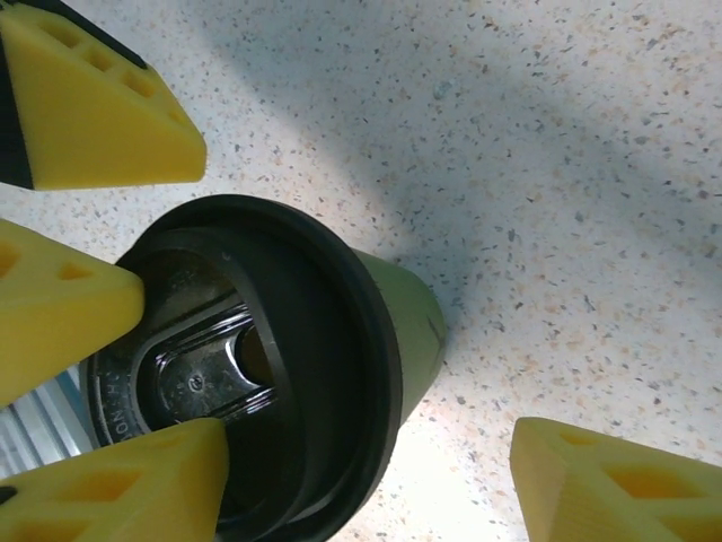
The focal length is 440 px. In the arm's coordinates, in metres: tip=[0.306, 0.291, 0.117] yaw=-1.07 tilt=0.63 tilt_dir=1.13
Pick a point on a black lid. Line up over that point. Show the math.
Black lid: at (339, 339)
Going straight down, the gripper lands at: (375, 435)
Offset right in the picture ≈ -0.008 m
Offset up in the picture ≈ 0.021 m
Picture right, in the arm's axes = (cos(yaw), sin(yaw)) = (cos(-1.07), sin(-1.07)) = (0.480, -0.877)
Picture up, in the arm's axes = (-sin(yaw), cos(yaw)) = (0.877, 0.480)
Move = offset right × picture right + offset up × picture up = -0.008 × (0.480, -0.877) + 0.021 × (0.877, 0.480) = (0.015, 0.017) m
New position = tip + move = (0.306, 0.291) + (0.015, 0.017) = (0.321, 0.308) m
Length of the move = √(0.015² + 0.017²) = 0.023 m
Lined up before moving (within 0.02 m)? 0.023 ≥ 0.02, so no
